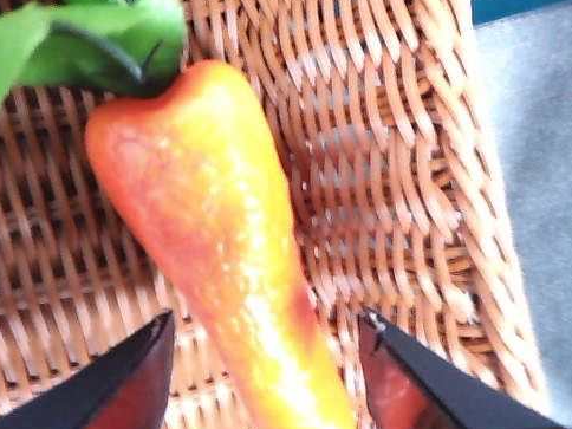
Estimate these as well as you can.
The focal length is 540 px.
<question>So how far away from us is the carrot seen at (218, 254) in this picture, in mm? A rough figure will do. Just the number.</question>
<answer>121</answer>
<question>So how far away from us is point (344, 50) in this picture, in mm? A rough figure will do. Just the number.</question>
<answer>140</answer>
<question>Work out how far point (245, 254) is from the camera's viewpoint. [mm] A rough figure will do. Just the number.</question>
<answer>122</answer>
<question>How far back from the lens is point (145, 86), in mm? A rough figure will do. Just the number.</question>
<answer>133</answer>
